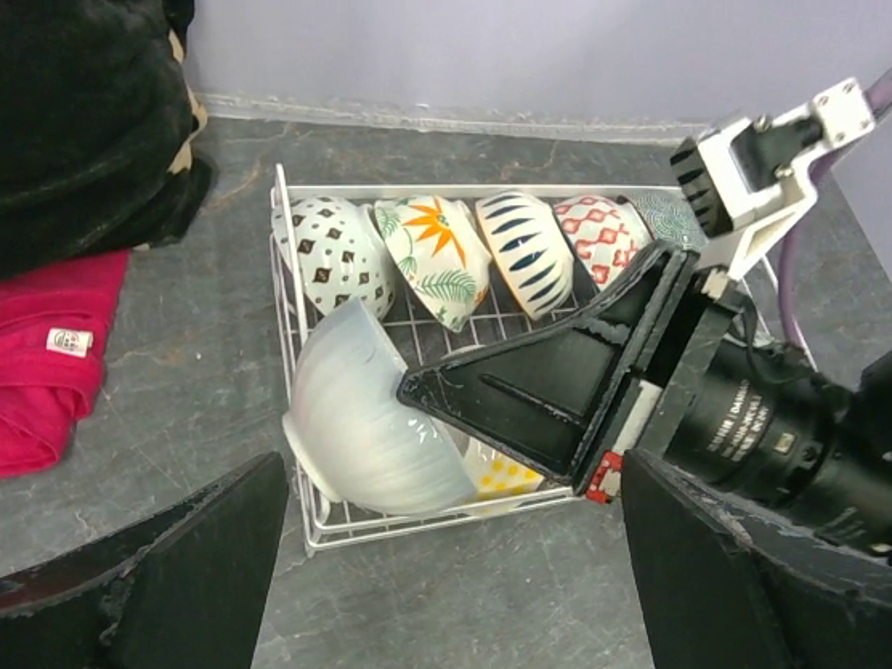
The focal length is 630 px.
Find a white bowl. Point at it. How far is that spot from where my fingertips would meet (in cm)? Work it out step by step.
Where the fingertips would meet: pixel (450, 465), depth ≈ 14.9 cm
White bowl: pixel (374, 453), depth ≈ 26.1 cm
Ahead = object depth − fingertip depth = 26.1 − 14.9 = 11.2 cm
Right of the fingertips ≈ -3.3 cm
Down from the fingertips ≈ 1.0 cm
Total distance = √(ahead² + right² + down²) = √(11.2² + (-3.3)² + 1.0²) = 11.7 cm
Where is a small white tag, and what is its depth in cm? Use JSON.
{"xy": [63, 340], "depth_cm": 45.2}
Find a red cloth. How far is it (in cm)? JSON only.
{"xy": [13, 393], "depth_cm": 43.6}
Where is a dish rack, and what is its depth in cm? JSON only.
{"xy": [499, 321], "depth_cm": 59.5}
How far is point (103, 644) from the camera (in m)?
0.07
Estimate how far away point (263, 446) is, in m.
0.49
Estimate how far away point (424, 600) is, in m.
0.47
